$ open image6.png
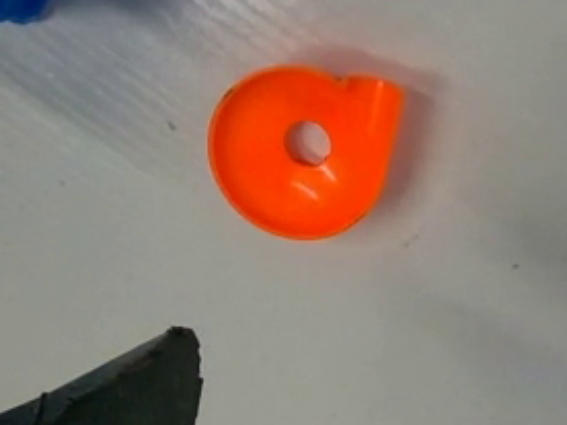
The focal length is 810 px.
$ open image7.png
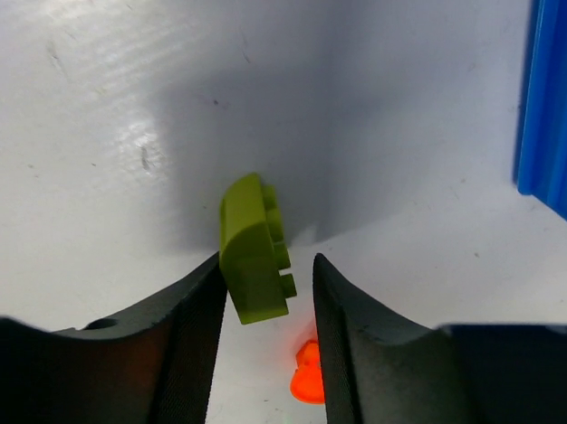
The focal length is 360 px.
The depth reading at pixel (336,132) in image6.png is 21 cm.
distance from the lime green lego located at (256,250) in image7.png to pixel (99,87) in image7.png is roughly 7 cm
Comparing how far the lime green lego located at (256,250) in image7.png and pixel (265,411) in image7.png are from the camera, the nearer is the lime green lego located at (256,250) in image7.png.
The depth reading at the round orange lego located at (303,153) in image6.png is 23 cm.
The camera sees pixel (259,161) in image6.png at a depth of 22 cm.
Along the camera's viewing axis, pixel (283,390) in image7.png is 23 cm out.
